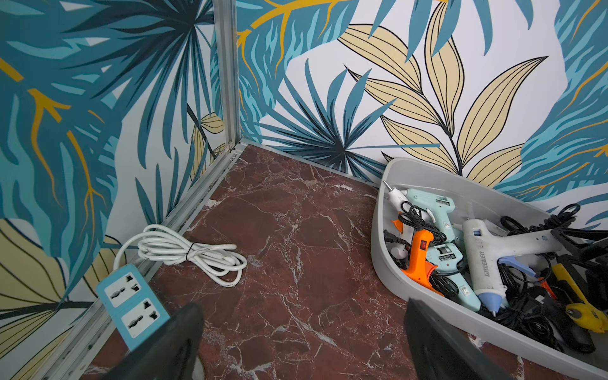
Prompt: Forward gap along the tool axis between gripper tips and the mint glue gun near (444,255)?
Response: 24.4 cm.

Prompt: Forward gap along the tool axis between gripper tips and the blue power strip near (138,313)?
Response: 12.2 cm.

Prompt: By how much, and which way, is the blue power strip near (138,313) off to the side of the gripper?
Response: Left: 22.2 cm.

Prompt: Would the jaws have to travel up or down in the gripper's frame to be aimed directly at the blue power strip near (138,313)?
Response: Down.

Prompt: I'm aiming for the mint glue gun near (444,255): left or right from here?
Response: Right.

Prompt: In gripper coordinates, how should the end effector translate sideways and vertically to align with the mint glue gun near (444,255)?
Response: Right: 26.8 cm, down: 20.0 cm.

